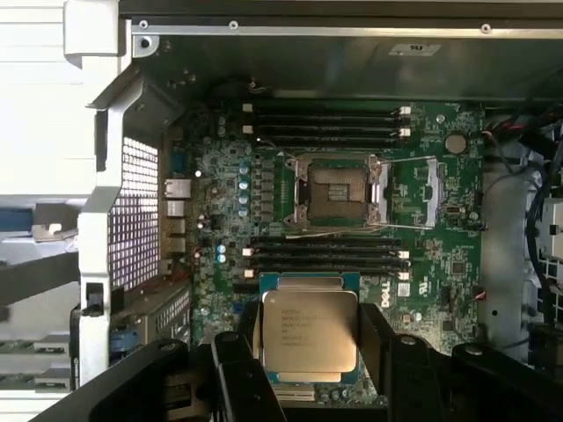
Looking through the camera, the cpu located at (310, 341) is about 135 mm away.
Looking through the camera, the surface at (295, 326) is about 136 mm away.
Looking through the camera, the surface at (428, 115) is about 343 mm away.
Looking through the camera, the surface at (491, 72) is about 256 mm away.
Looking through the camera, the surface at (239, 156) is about 345 mm away.
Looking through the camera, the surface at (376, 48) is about 214 mm away.
